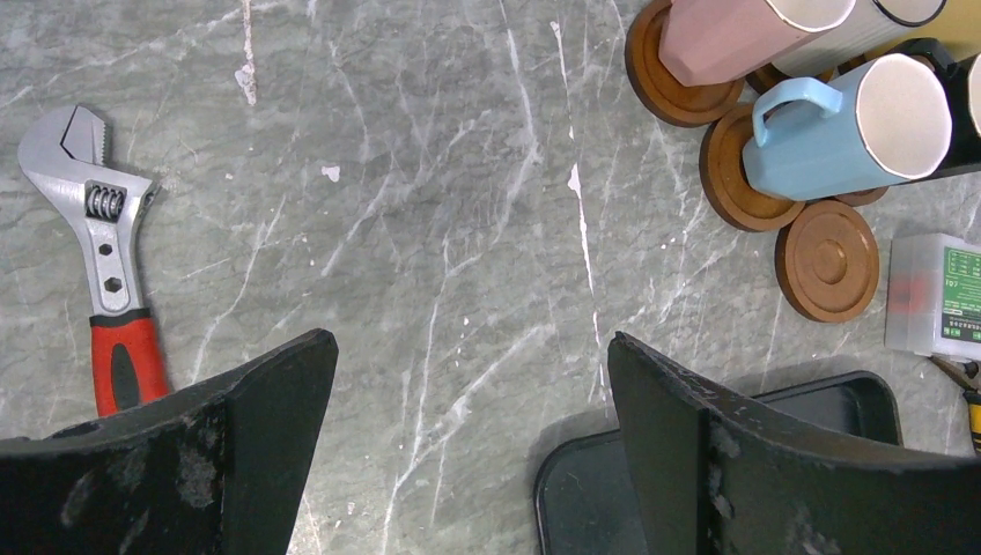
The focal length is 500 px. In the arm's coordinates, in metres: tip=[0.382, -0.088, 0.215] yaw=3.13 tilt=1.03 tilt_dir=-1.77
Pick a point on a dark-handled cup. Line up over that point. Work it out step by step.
Dark-handled cup: pixel (958, 74)
Spot straight below the gripper: (395, 336)
Offset right in the picture ≈ 0.372 m
Offset up in the picture ≈ 0.185 m
Picture right, in the arm's axes = (cos(yaw), sin(yaw)) = (cos(3.13), sin(3.13)) = (-1.000, 0.012)
Picture up, in the arm's axes = (-sin(yaw), cos(yaw)) = (-0.012, -1.000)
Move = offset right × picture right + offset up × picture up = 0.372 × (-1.000, 0.012) + 0.185 × (-0.012, -1.000) = (-0.374, -0.181) m
Goal = tip + move = (0.382, -0.088) + (-0.374, -0.181) = (0.008, -0.269) m
Length of the move = √((-0.374)² + (-0.181)²) = 0.415 m
Lined up before the move (within 0.02 m)? 0.415 ≥ 0.02, so no
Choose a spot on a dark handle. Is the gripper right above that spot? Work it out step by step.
Dark handle: pixel (127, 361)
Spot straight below the gripper: (395, 336)
Offset right in the picture ≈ -0.153 m
Offset up in the picture ≈ -0.015 m
Picture right, in the arm's axes = (cos(yaw), sin(yaw)) = (cos(3.13), sin(3.13)) = (-1.000, 0.012)
Picture up, in the arm's axes = (-sin(yaw), cos(yaw)) = (-0.012, -1.000)
Move = offset right × picture right + offset up × picture up = -0.153 × (-1.000, 0.012) + (-0.015) × (-0.012, -1.000) = (0.153, 0.013) m
Goal = tip + move = (0.382, -0.088) + (0.153, 0.013) = (0.535, -0.075) m
Length of the move = √(0.153² + 0.013²) = 0.154 m
Lined up (within 0.02 m)? 0.154 ≥ 0.02, so no
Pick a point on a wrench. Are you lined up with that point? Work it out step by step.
Wrench: pixel (100, 197)
Spot straight below the gripper: (395, 336)
Offset right in the picture ≈ -0.173 m
Offset up in the picture ≈ 0.079 m
Picture right, in the arm's axes = (cos(yaw), sin(yaw)) = (cos(3.13), sin(3.13)) = (-1.000, 0.012)
Picture up, in the arm's axes = (-sin(yaw), cos(yaw)) = (-0.012, -1.000)
Move = offset right × picture right + offset up × picture up = -0.173 × (-1.000, 0.012) + 0.079 × (-0.012, -1.000) = (0.172, -0.081) m
Goal = tip + move = (0.382, -0.088) + (0.172, -0.081) = (0.554, -0.169) m
Length of the move = √(0.172² + (-0.081)²) = 0.190 m
Lined up (within 0.02 m)? 0.190 ≥ 0.02, so no
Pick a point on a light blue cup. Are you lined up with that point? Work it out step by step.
Light blue cup: pixel (856, 138)
Spot straight below the gripper: (395, 336)
Offset right in the picture ≈ 0.270 m
Offset up in the picture ≈ 0.126 m
Picture right, in the arm's axes = (cos(yaw), sin(yaw)) = (cos(3.13), sin(3.13)) = (-1.000, 0.012)
Picture up, in the arm's axes = (-sin(yaw), cos(yaw)) = (-0.012, -1.000)
Move = offset right × picture right + offset up × picture up = 0.270 × (-1.000, 0.012) + 0.126 × (-0.012, -1.000) = (-0.272, -0.123) m
Goal = tip + move = (0.382, -0.088) + (-0.272, -0.123) = (0.110, -0.211) m
Length of the move = √((-0.272)² + (-0.123)²) = 0.299 m
Lined up (within 0.02 m)? 0.299 ≥ 0.02, so no
